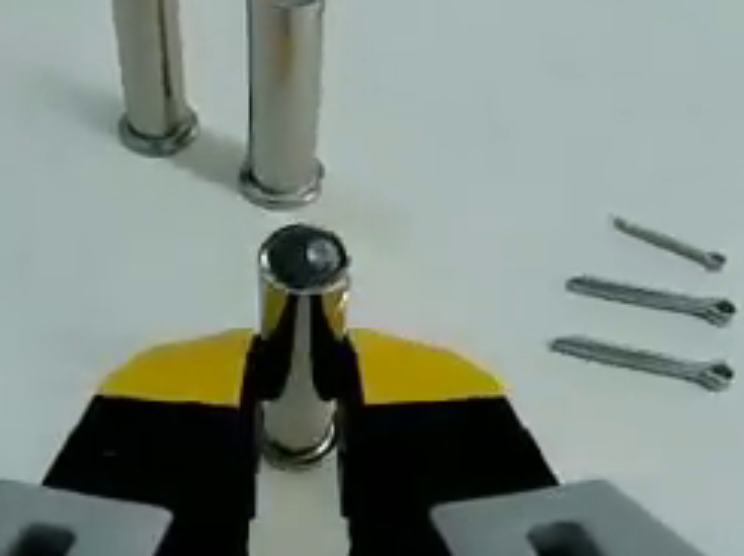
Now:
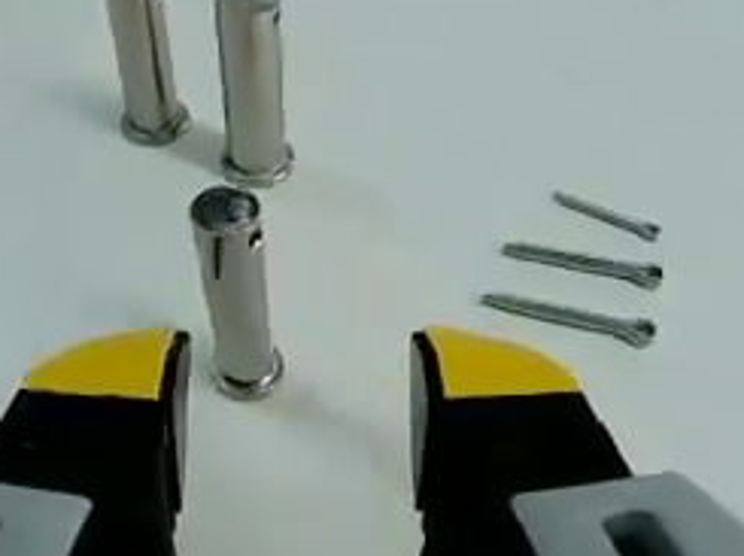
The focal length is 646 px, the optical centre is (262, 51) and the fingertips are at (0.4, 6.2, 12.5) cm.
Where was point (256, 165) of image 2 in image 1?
[283, 184]
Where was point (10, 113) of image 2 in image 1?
out of view
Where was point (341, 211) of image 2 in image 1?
[382, 238]
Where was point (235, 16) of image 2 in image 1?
[268, 8]
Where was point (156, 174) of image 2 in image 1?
[162, 189]
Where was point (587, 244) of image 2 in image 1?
[655, 277]
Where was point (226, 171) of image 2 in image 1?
[245, 188]
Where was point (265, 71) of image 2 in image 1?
[302, 74]
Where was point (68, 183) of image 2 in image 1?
[60, 196]
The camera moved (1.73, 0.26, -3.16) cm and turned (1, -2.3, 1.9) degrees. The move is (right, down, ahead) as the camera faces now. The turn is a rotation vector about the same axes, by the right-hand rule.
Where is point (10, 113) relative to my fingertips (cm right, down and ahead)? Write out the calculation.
Same point in image 1: out of view, so can't triangulate
Depth by eye ~ 25.2 cm
Right of the camera ~ -10.4 cm
Down from the camera ~ 2.6 cm
From the fingertips = (right, down, depth) - fingertips = (-10.4, 2.6, 25.2) - (0.4, 6.2, 12.5) = (-10.8, -3.6, 12.7) cm
Between the fingers? no
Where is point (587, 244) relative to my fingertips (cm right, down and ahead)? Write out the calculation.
Same point in image 1: (655, 277)
Lens distortion: too large to triangulate
Depth by eye ~ 17.8 cm
Right of the camera ~ 10.2 cm
Down from the camera ~ 6.1 cm
From the fingertips = (right, down, depth) - fingertips = (10.2, 6.1, 17.8) - (0.4, 6.2, 12.5) = (9.8, -0.1, 5.3) cm
Between the fingers? no
